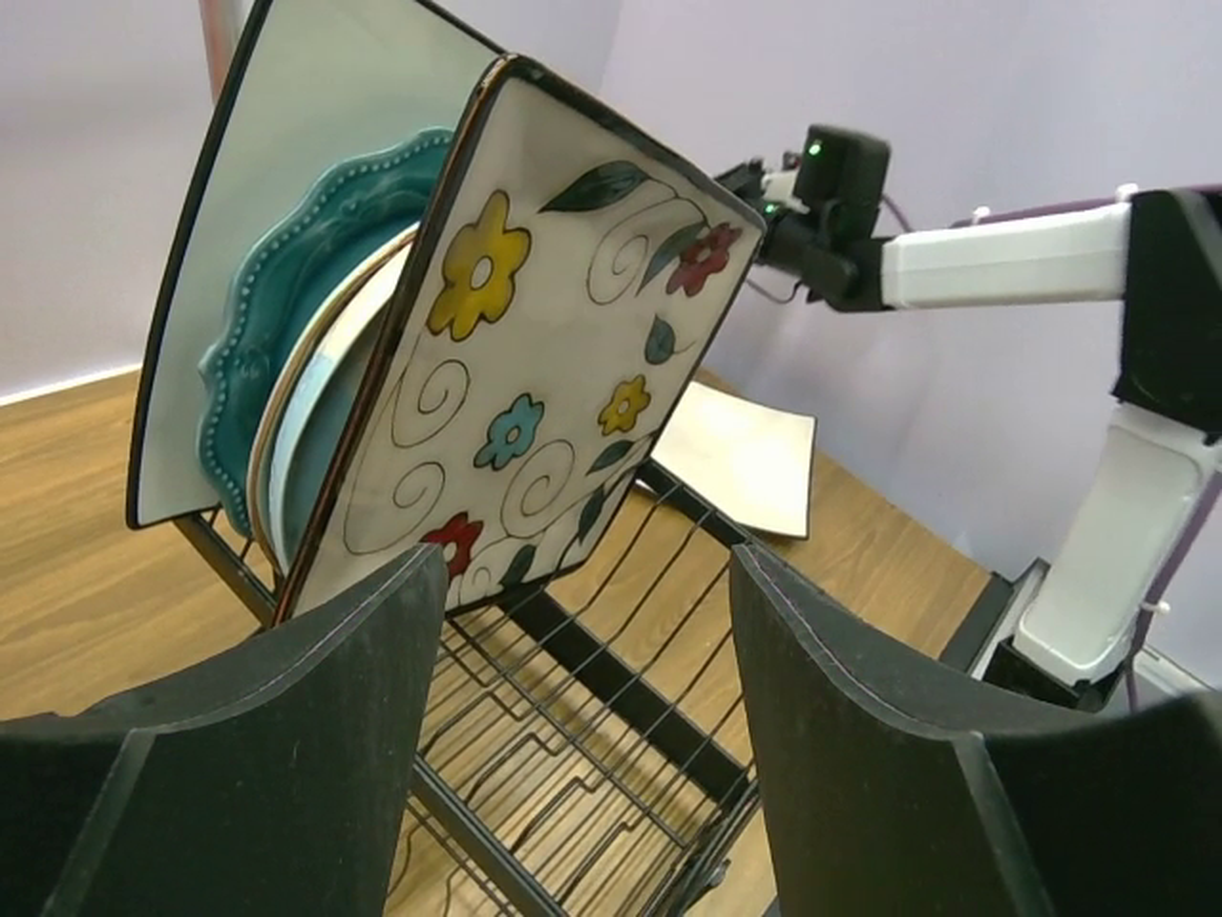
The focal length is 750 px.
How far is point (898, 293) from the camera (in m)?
0.56
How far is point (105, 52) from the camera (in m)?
0.55
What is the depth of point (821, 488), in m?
0.84
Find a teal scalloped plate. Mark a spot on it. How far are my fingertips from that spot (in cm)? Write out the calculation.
Where the fingertips would meet: at (583, 562), depth ≈ 14.9 cm
Teal scalloped plate: at (367, 199), depth ≈ 26.6 cm
Forward = object depth − fingertip depth = 26.6 − 14.9 = 11.7 cm
Right of the fingertips ≈ -8.3 cm
Down from the fingertips ≈ -11.5 cm
Straight-line distance = √(forward² + right² + down²) = √(11.7² + (-8.3)² + (-11.5)²) = 18.4 cm
